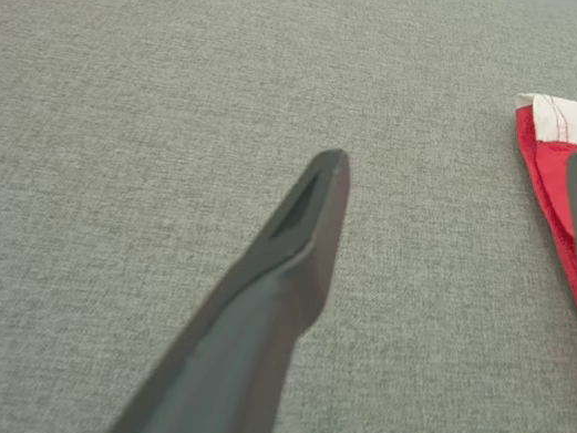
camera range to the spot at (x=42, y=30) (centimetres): 26.3
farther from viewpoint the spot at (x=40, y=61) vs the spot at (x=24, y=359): spot at (x=40, y=61)
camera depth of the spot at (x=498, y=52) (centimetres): 28.6
